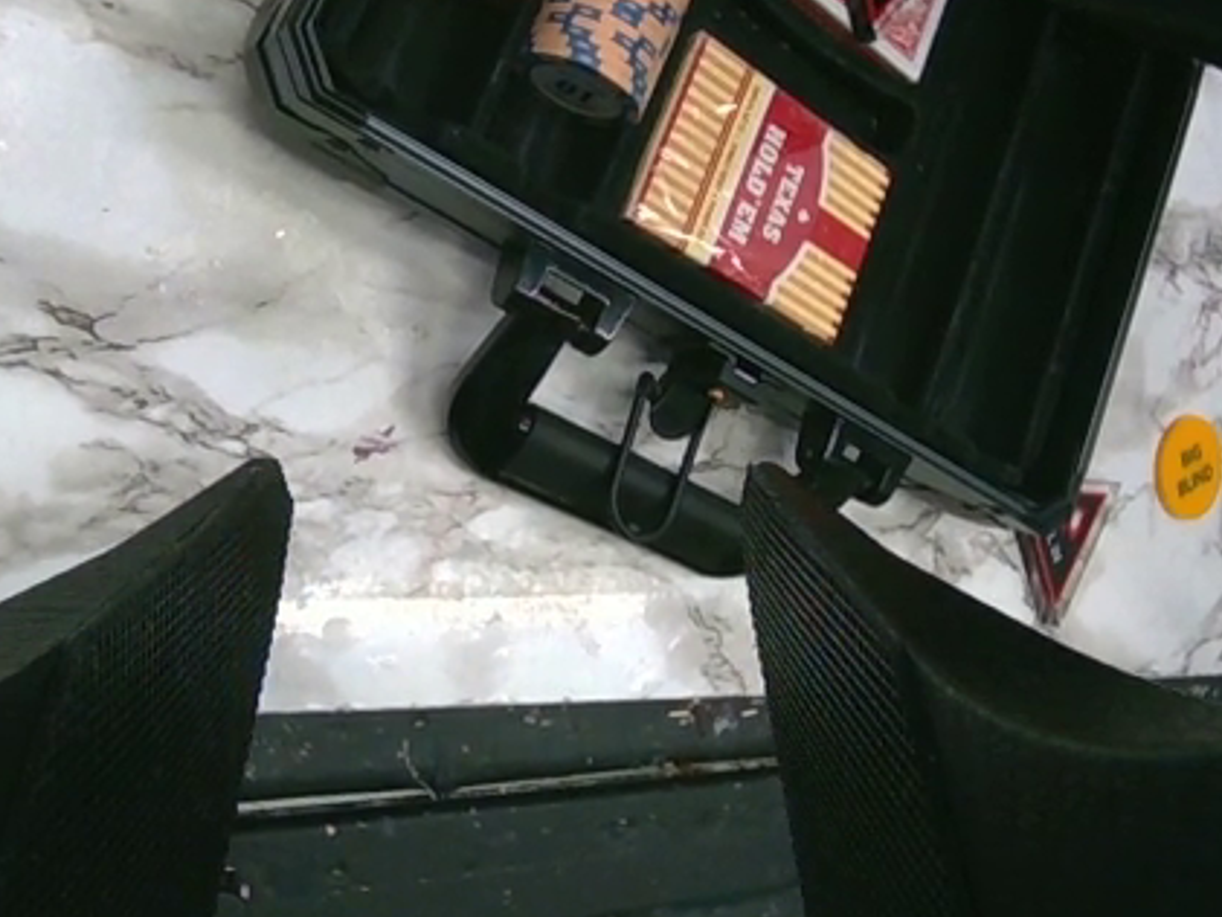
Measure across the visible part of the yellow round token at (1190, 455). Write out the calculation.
True size ~ 4.8 cm
Edges: (1190, 416), (1190, 517)
Size in pixels = 517 - 416 = 101 px
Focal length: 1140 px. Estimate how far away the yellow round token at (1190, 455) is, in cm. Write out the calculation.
Depth = focal length * true size / size in pixels = 1140 * 4.8 / 101 = 54.2 cm
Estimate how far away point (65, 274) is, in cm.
28.4
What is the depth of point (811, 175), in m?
0.370
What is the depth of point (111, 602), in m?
0.096
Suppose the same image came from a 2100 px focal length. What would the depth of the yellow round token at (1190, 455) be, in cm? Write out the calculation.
Depth = focal length * true size / size in pixels = 2100 * 4.8 / 101 = 99.8 cm
